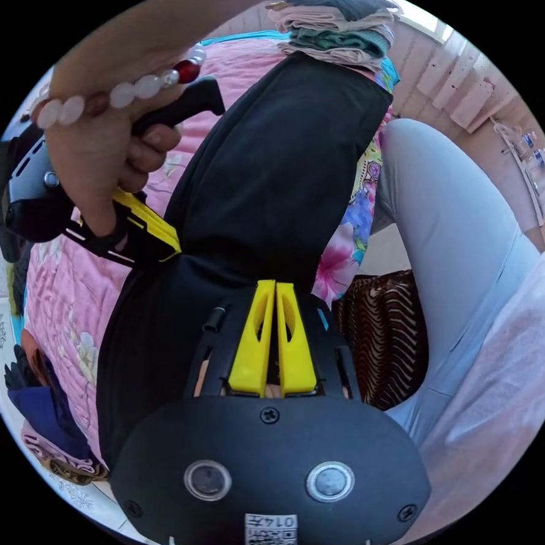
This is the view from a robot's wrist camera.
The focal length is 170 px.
The distance from the camera to the spot at pixel (292, 190) is 176 millimetres.
From the lens, the spot at pixel (392, 191) is about 251 millimetres away.
Of the pair the spot at pixel (406, 349) and the spot at pixel (307, 143), the one farther out is the spot at pixel (406, 349).
Between the spot at pixel (211, 151) and the spot at pixel (392, 191), the distance is 302 millimetres.
In this photo, of the spot at pixel (232, 219) and the spot at pixel (391, 183), the one closer to the camera is the spot at pixel (232, 219).
The distance of the spot at pixel (232, 219) from the spot at pixel (307, 143) is about 133 millimetres.
